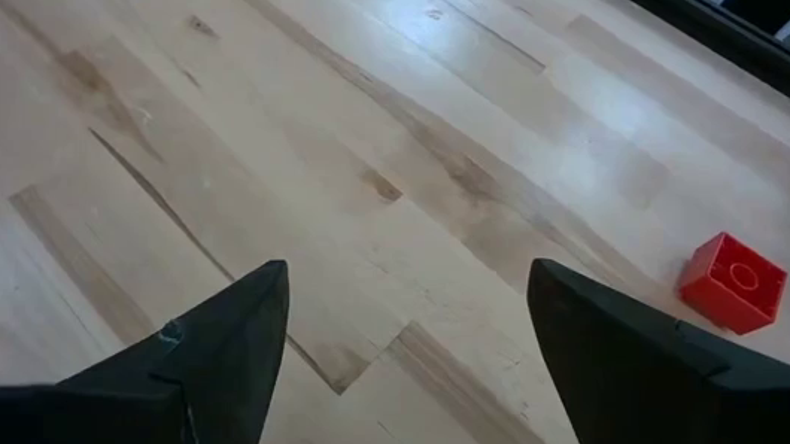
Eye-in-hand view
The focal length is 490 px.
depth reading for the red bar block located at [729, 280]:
215 mm
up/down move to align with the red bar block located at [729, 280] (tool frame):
down: 53 mm
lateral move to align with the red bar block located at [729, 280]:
right: 148 mm
